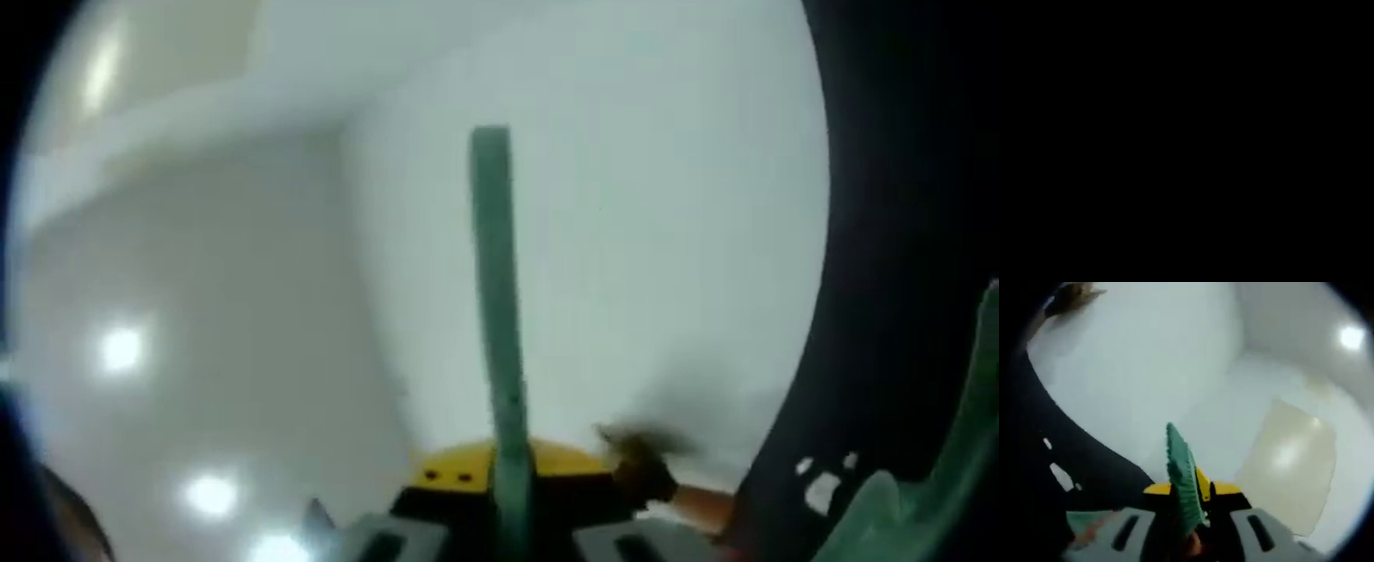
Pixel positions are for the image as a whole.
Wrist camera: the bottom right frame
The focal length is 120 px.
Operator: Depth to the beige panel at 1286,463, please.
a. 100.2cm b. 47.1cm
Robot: b
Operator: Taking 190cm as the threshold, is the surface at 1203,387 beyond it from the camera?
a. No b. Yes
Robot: a
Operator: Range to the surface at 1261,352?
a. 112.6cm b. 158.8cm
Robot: a
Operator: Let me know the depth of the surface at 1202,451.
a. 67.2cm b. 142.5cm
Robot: a
